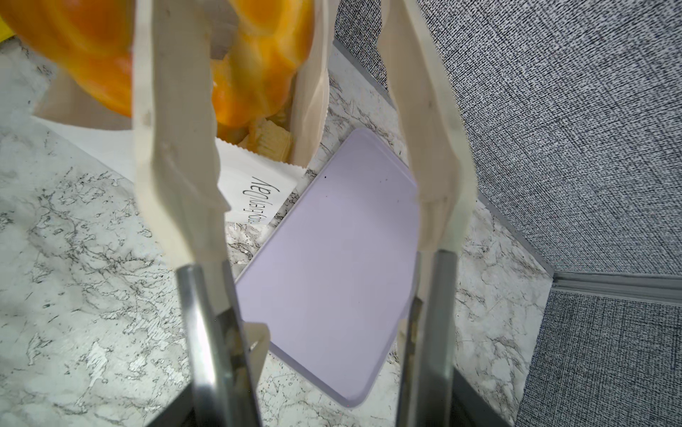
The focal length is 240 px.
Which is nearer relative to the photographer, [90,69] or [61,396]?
[90,69]

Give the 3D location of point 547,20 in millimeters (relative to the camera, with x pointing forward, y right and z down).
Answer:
(319, 291, -231)

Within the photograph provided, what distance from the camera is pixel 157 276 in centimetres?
31.8

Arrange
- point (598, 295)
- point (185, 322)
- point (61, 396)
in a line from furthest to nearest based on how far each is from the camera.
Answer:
1. point (598, 295)
2. point (61, 396)
3. point (185, 322)

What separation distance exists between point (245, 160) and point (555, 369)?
2.581 feet

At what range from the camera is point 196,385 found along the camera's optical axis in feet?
0.192

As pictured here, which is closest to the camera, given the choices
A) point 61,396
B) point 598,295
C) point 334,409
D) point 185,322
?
point 185,322

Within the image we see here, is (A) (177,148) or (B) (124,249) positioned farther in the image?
(B) (124,249)

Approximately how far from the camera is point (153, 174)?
0.057 m

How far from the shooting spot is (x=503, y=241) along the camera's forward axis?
0.554 m

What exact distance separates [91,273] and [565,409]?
34.08 inches

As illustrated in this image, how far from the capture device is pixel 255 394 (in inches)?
2.72

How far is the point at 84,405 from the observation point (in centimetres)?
27.5

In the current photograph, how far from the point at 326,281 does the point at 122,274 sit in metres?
0.275

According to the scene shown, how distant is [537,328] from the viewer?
21.53 inches

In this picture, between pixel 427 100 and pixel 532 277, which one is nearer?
pixel 427 100

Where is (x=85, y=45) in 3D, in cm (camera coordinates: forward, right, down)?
(8.8, -9.1, -5.5)

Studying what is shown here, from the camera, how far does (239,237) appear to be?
359 mm

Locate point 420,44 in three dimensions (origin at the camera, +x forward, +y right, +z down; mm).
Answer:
(73, 27, -46)

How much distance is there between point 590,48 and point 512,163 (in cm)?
20.8

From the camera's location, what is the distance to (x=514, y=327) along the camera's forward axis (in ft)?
1.719

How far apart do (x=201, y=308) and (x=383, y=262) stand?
1.307ft

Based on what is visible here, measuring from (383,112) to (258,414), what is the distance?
50.0 centimetres
